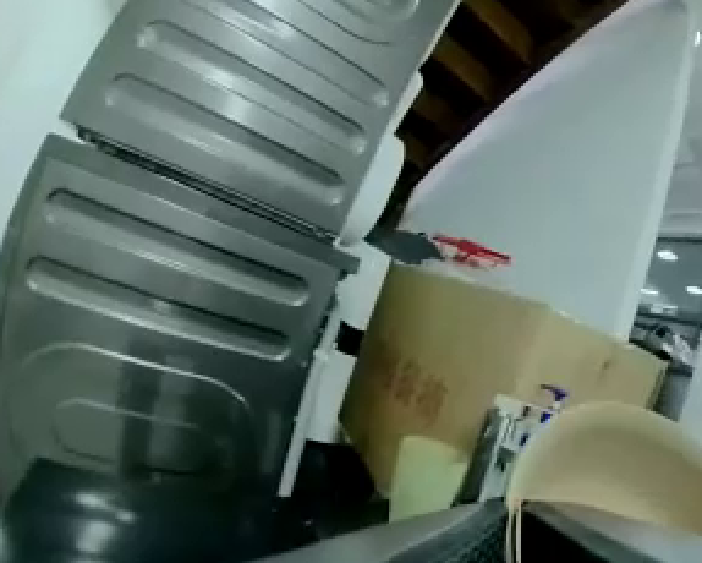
Let me check the distance from the bowl @ column 634, row 458 to the raised metal lid @ column 250, row 172. Give it in centimetres. Format: JSON
Answer:
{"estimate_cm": 61.2}
Let me check the distance from the spot at pixel column 448, row 201 to the spot at pixel column 617, row 392. Give it in centimetres. Format: JSON
Answer:
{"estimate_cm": 166.2}
Let me check the distance from the spot at pixel column 412, row 468 to the spot at pixel column 644, row 3. Give it in centimetres. Format: JSON
Answer:
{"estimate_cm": 211.7}
Let me check the distance from the spot at pixel column 649, row 199 to the spot at pixel column 617, row 86. Give it in centimetres. Format: JSON
Answer:
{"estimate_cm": 64.9}
Is the bowl @ column 634, row 458 nearer to the point the photo was taken from than the spot at pixel column 634, row 130? Format: JSON
Answer:
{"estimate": true}
Compute the depth of the spot at pixel column 617, row 86 in camera coordinates. Give it in centimetres. Format: JSON
Answer:
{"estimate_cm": 119.6}
The raised metal lid @ column 250, row 172 or the spot at pixel column 644, row 3: which one is farther away from the camera? Format: JSON
Answer:
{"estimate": "spot at pixel column 644, row 3"}
